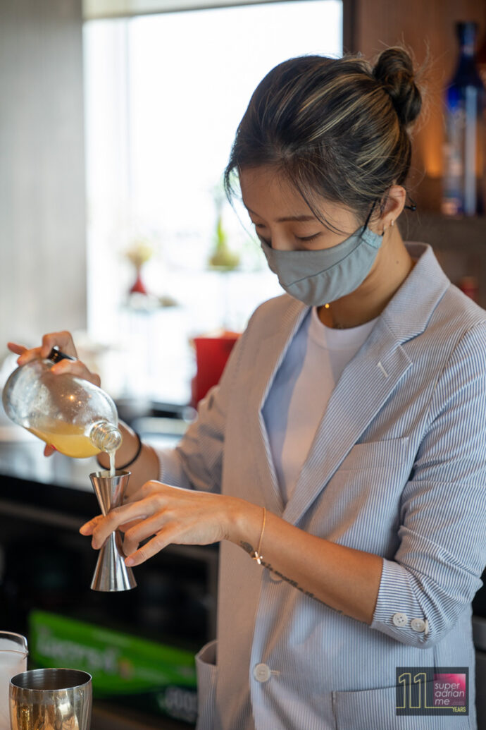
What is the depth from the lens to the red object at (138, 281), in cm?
350.8
